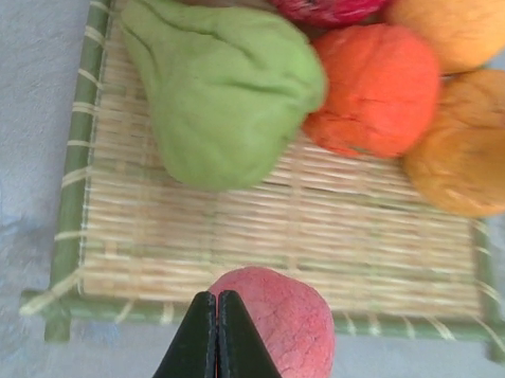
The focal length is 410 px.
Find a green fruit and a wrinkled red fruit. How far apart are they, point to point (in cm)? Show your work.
Green fruit: pixel (233, 78), depth ≈ 12.8 cm
Wrinkled red fruit: pixel (292, 319), depth ≈ 11.3 cm
Difference across the image ≈ 7.1 cm
Depth difference = 12.8 - 11.3 = 1.5 cm
Total distance = √(difference across the image² + depth difference²) = √(7.1² + 1.5²) = 7.3 cm
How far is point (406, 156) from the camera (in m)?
0.195
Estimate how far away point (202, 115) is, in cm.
13.1
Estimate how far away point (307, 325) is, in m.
0.114
